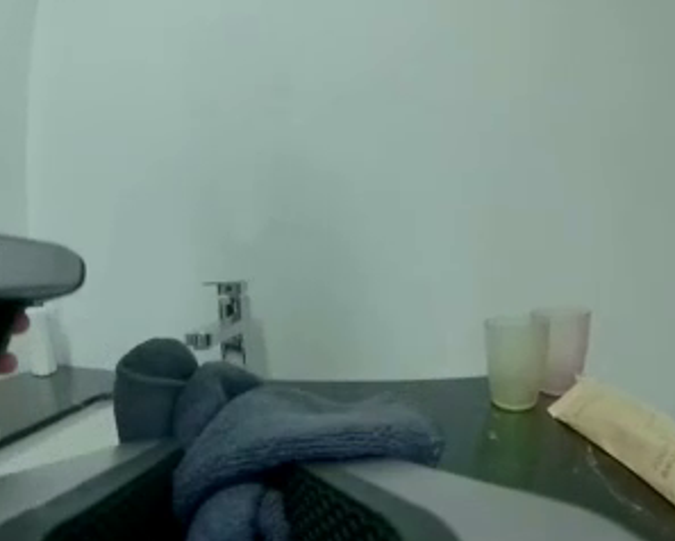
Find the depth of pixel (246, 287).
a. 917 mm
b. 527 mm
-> b
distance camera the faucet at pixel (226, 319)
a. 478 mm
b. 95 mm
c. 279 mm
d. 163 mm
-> a
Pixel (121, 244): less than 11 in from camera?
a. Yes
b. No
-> b
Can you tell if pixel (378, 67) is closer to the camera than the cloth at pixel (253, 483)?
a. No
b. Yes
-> a
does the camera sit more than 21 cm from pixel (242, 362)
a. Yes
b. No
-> a
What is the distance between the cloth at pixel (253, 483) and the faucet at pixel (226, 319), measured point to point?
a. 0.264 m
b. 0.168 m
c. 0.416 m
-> c
